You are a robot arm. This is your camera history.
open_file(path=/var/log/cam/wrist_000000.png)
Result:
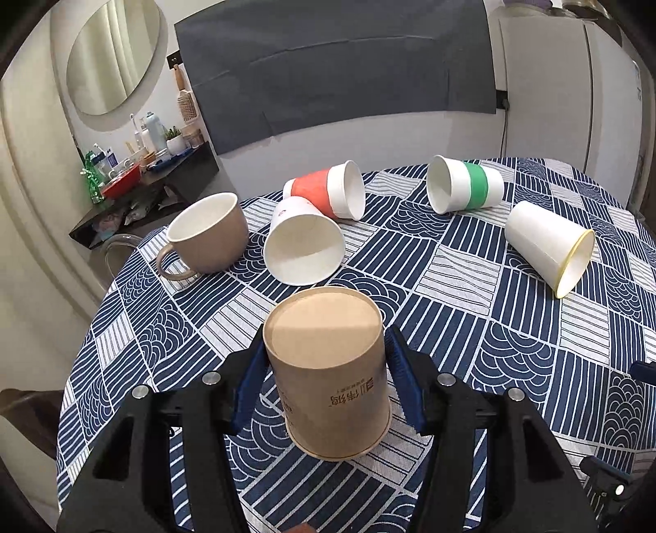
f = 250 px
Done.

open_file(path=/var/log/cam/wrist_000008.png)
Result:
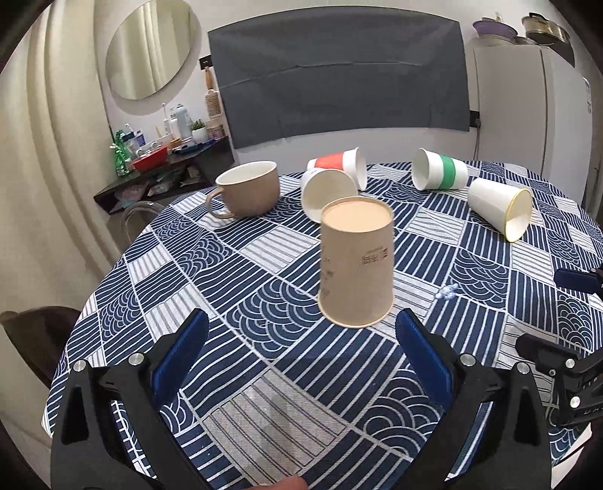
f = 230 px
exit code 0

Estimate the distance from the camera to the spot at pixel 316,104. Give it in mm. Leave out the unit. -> 842
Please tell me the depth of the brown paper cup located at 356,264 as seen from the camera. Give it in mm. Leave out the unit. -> 150
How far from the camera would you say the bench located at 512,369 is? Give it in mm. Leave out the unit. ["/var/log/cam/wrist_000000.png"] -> 142
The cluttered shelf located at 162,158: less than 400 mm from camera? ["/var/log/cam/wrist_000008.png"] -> no
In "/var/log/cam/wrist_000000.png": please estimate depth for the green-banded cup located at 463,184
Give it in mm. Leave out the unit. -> 248
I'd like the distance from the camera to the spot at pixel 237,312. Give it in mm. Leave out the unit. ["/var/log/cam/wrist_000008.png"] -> 210
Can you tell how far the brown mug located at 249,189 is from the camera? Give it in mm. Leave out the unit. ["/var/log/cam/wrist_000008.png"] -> 319
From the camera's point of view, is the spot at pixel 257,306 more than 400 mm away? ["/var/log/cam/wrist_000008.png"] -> no
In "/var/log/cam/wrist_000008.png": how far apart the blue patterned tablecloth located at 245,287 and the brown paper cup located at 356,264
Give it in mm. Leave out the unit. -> 133
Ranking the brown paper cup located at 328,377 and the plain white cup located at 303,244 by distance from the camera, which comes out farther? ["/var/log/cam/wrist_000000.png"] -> plain white cup
